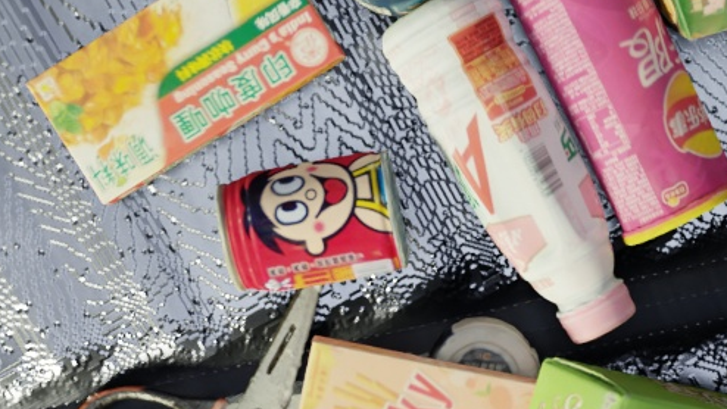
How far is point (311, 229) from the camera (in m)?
0.698
